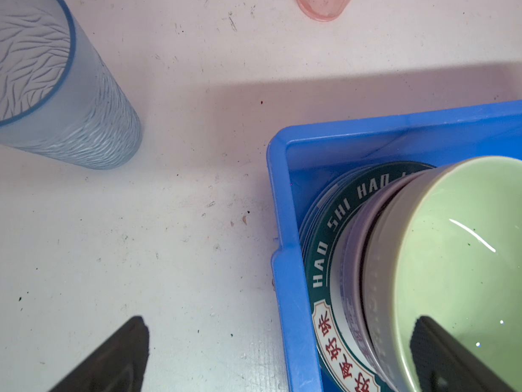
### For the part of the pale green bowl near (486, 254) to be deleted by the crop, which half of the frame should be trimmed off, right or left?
right

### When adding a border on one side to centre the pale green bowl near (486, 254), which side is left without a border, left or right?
left

